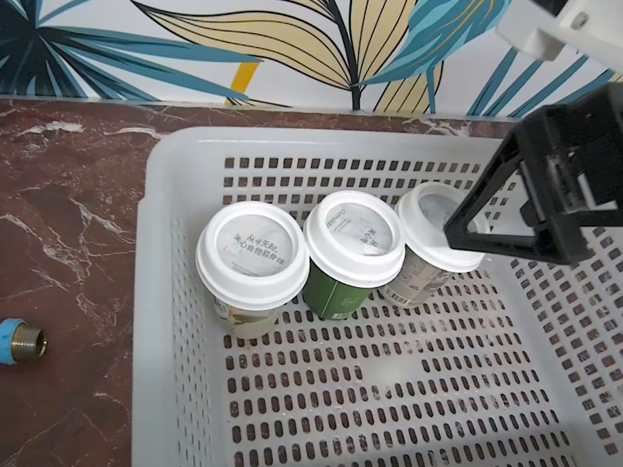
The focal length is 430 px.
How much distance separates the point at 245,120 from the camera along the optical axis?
478 mm

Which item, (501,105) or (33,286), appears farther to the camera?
(501,105)

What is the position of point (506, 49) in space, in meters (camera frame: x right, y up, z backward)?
(0.237, 0.209, -0.574)

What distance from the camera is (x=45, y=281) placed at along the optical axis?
310mm

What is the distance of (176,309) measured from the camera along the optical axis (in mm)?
226

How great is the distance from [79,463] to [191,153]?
19.5 cm

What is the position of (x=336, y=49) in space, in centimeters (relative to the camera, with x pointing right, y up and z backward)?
(2.6, 19.2, -51.1)

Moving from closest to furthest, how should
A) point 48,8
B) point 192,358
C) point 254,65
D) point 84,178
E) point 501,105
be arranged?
point 192,358 → point 84,178 → point 48,8 → point 254,65 → point 501,105

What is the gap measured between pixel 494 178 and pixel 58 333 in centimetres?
29.4

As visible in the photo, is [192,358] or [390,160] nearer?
[192,358]

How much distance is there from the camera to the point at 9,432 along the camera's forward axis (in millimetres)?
243

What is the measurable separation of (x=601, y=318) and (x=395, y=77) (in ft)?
1.13

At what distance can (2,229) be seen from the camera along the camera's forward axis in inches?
12.91

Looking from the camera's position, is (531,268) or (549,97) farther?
(549,97)

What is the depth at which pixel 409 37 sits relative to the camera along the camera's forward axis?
20.70 inches

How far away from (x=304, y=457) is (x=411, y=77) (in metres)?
0.45

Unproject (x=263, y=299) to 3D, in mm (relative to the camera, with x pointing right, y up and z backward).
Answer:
(-29, -38, -254)

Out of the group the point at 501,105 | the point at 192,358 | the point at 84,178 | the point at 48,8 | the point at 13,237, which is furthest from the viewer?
the point at 501,105

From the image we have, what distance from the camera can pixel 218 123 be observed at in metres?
0.47

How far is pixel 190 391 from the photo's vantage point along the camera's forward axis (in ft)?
0.73

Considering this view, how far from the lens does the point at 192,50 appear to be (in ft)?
1.53

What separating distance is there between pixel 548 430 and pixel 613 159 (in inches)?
8.54

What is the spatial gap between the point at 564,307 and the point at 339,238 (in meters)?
0.20
